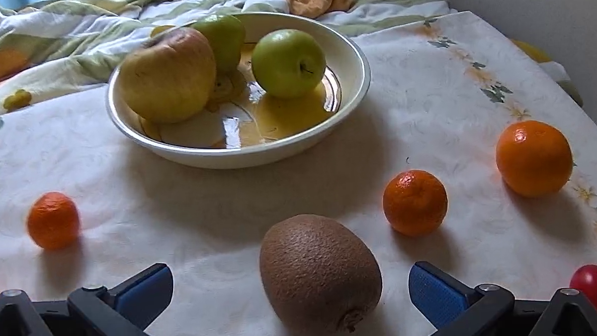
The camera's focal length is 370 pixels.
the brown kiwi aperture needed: 5 centimeters
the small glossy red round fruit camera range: 15 centimeters
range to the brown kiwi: 15 centimeters
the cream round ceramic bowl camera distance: 28 centimeters
